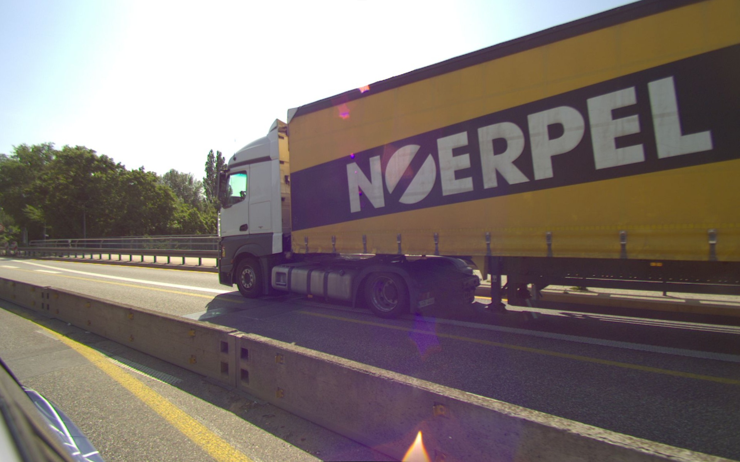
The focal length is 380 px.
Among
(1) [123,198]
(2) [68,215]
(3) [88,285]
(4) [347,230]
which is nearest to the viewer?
(4) [347,230]

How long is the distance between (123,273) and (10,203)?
6631 cm

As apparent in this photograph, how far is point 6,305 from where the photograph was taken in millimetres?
8008

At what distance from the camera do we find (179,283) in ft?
36.7

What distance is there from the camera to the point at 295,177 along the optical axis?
25.1ft

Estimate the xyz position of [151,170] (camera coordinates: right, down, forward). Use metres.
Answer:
(-21.02, -5.65, 37.98)

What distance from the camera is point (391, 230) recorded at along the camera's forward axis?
6.28 m

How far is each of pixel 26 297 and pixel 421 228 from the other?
8.11 meters

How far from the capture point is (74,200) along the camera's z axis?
35.3 m

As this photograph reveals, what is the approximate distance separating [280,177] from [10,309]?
5.81 metres

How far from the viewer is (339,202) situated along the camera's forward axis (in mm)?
6821

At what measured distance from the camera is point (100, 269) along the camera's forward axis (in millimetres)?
16549

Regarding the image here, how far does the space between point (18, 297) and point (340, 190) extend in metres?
7.41

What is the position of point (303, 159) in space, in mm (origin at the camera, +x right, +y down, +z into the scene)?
(-1190, -1327, 7514)

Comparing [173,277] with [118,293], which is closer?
[118,293]

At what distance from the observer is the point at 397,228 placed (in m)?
6.21

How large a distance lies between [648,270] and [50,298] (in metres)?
9.29

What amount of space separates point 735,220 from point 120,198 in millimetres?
39743

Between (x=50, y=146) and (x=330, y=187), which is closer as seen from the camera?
(x=330, y=187)

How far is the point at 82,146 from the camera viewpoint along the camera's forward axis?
37.7 m

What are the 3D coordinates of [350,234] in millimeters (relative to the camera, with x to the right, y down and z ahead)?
(-295, 99, 8300)

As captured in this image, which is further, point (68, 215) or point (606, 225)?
point (68, 215)

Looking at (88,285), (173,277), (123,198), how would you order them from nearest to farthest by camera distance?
(88,285), (173,277), (123,198)
